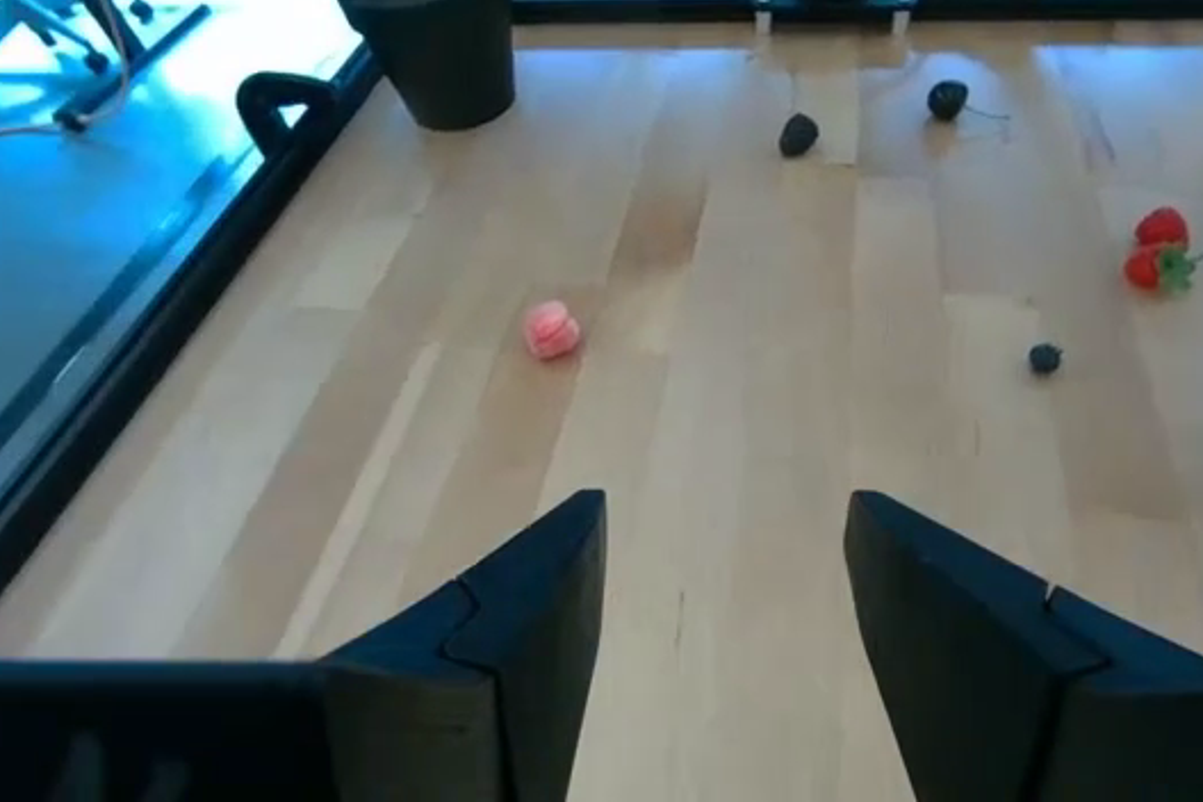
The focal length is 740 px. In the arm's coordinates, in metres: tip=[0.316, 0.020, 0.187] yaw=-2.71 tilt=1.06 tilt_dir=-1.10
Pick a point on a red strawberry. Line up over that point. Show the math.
Red strawberry: pixel (1163, 228)
Spot straight below the gripper: below the picture
Error right in the picture: about 0.243 m
Error up in the picture: about 0.266 m
Picture right, in the arm's axes = (cos(yaw), sin(yaw)) = (cos(-2.71), sin(-2.71)) = (-0.908, -0.418)
Picture up, in the arm's axes = (-sin(yaw), cos(yaw)) = (0.418, -0.908)
Move = error right * picture right + error up * picture up = 0.243 * (-0.908, -0.418) + 0.266 * (0.418, -0.908) = (-0.109, -0.343) m
New position = tip + move = (0.316, 0.020) + (-0.109, -0.343) = (0.207, -0.323) m
Distance to move = sqrt((-0.109)^2 + (-0.343)^2) = 0.360 m
Lined up to begin with (within 0.02 m)? 0.360 >= 0.02, so no
